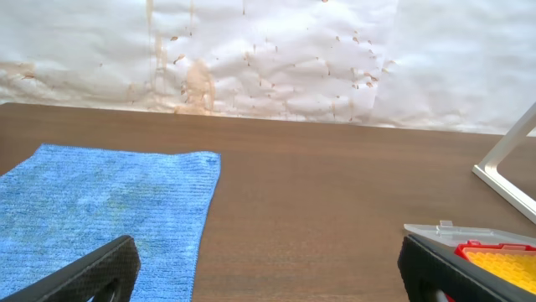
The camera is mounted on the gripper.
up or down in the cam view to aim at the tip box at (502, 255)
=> down
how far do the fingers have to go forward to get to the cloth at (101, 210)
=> 7.2 inches
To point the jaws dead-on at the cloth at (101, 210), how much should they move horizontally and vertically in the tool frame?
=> left: 8.3 inches, down: 5.5 inches
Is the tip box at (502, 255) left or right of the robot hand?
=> right
